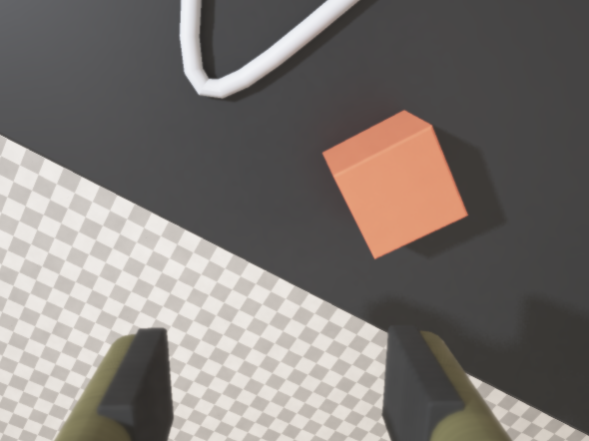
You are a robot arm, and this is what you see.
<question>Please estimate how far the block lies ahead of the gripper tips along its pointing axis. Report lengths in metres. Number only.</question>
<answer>0.051</answer>
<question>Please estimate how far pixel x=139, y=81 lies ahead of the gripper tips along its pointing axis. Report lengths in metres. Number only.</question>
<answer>0.083</answer>
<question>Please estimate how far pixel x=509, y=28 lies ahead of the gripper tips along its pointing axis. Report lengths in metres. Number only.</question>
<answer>0.081</answer>
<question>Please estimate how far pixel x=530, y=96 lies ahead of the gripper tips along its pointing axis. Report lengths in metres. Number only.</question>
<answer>0.083</answer>
